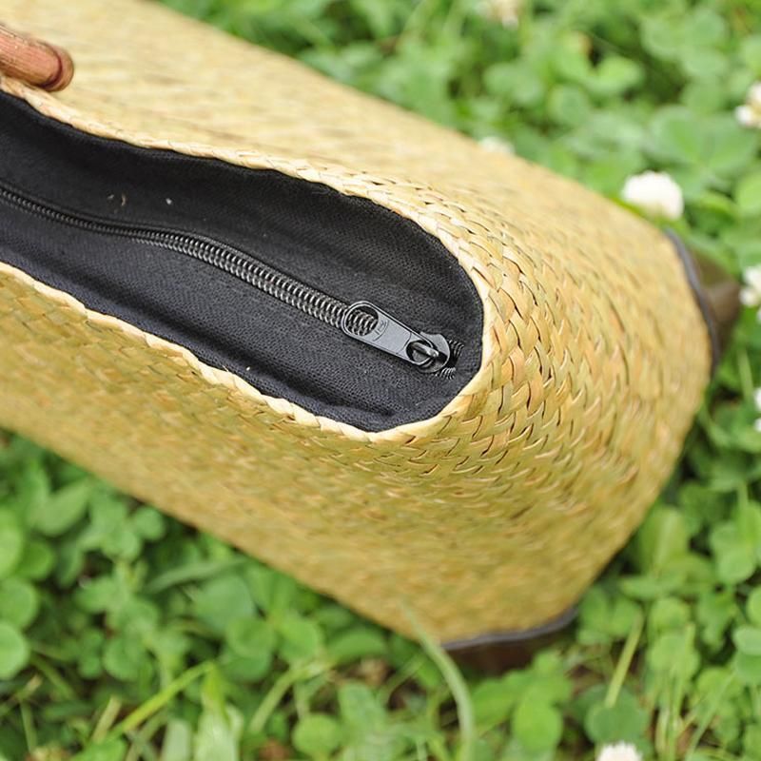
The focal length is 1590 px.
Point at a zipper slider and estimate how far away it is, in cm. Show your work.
Position in the image: (397, 338)
Edge pixels: (343, 313), (449, 361)
Size in the image = sqrt((449 - 343)**2 + (361 - 313)**2) = 116 px
True size ~ 3.0 cm
Distance from the camera = focal length * true size / size in the image = 1590 * 3.0 / 116 = 41.1 cm
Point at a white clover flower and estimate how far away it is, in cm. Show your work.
Position in the image: (654, 194)
Edge pixels: (625, 183), (683, 206)
Size in the image = sqrt((683 - 625)**2 + (206 - 183)**2) = 62 px
True size ~ 2.3 cm
Distance from the camera = focal length * true size / size in the image = 1590 * 2.3 / 62 = 59.0 cm
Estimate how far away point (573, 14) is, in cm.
68.1
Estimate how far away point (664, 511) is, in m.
0.56
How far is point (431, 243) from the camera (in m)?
0.41
